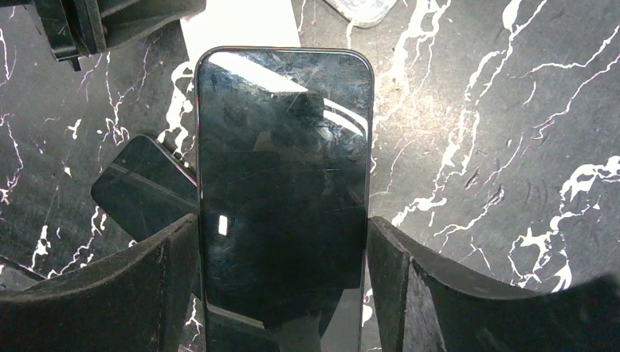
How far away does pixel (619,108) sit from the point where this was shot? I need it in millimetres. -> Depth: 233 mm.
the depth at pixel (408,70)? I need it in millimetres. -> The depth is 238 mm.
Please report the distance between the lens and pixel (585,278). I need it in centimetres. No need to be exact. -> 25 cm or so.
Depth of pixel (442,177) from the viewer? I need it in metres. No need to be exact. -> Close to 0.25 m.
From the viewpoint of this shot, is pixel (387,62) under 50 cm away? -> yes
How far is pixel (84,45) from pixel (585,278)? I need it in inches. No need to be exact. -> Close to 14 in.
